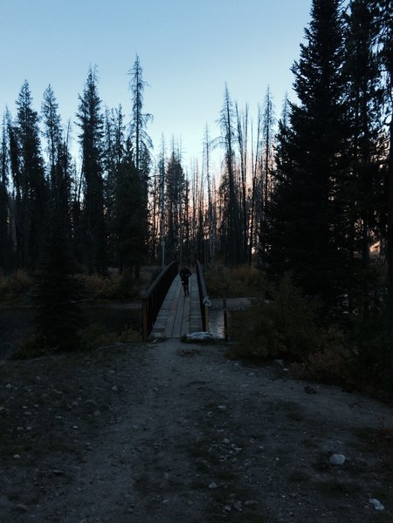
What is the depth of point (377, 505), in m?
3.454
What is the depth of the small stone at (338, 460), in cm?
420.7
